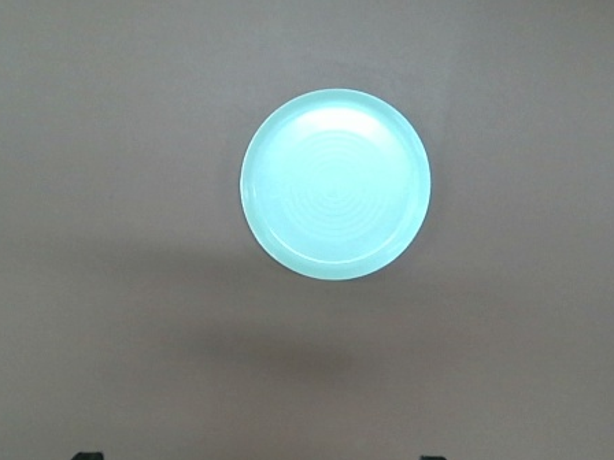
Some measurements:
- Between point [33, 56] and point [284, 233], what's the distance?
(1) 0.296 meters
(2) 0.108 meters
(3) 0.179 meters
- (1) 0.296 meters
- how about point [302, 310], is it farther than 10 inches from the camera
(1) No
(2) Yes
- (2) Yes
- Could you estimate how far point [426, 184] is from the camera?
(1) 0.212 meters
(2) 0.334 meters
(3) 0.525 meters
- (3) 0.525 meters
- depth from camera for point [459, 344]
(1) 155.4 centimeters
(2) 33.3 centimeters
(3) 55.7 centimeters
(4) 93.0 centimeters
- (3) 55.7 centimeters
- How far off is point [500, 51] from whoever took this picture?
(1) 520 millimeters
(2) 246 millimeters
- (1) 520 millimeters
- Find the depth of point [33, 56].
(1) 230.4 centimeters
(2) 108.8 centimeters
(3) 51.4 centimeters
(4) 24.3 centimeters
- (3) 51.4 centimeters
